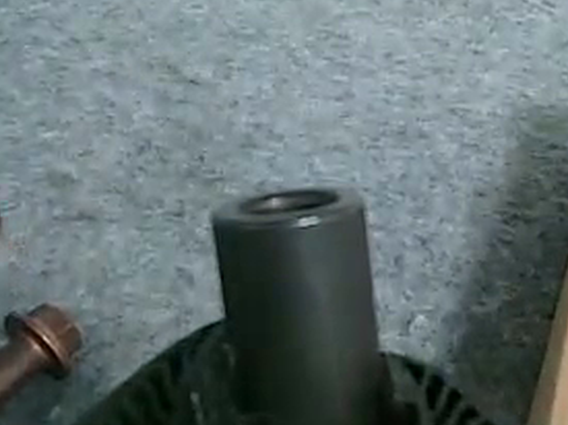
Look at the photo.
Operator: How far is the sleeve @ 292,269 from where the picture was taken? Use centimeters. Leave out the unit.
Robot: 10.4
Operator: From this vantage point, how far off is the point at 174,217? Use centimeters. Leave out the unit.
Robot: 27.7
Operator: Determine whether the point at 393,419 is positioned farther from the camera than the point at 480,254. Return a boolean.
Robot: False
Operator: Depth reading at the point at 399,362? Use centimeters. Leave out the unit.
Robot: 11.7
